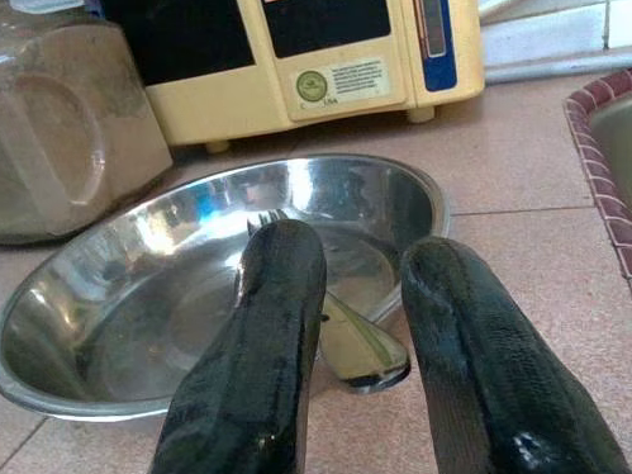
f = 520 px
Operator: How far is point (585, 142) from the metal fork @ (347, 339) in inches? Leave out the unit.
Robot: 8.4
Operator: whats closer to the camera point (288, 138) or the metal fork @ (347, 339)
Robot: metal fork @ (347, 339)
Operator: Please tell me the depth of point (138, 304) as seen from the camera. Measure in inches. Leave out the unit.
Robot: 8.7
Operator: Give me the range from the camera to point (284, 352). Measure in inches. Leave out the unit.
Robot: 2.5
Operator: For this image, determine the depth of point (419, 77). Measure in inches. Leave out the unit.
Robot: 11.9
Operator: distance from point (288, 138) to point (419, 77) in inches? Leave out the unit.
Robot: 4.4
Operator: How far off is point (143, 218) from whoever took this picture in inches? Leave out the unit.
Robot: 9.5
